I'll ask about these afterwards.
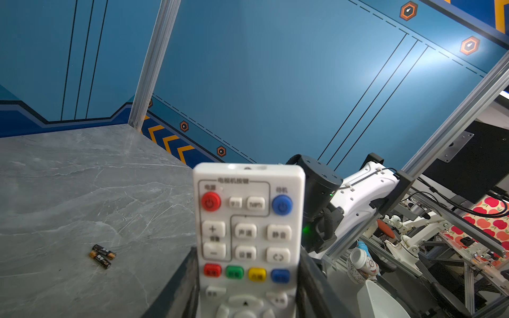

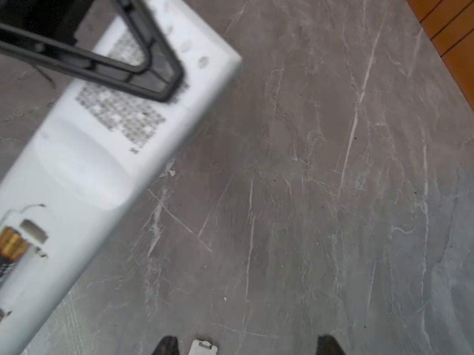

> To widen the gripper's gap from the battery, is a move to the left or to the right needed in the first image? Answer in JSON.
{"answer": "right"}
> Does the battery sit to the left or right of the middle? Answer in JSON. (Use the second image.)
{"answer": "left"}
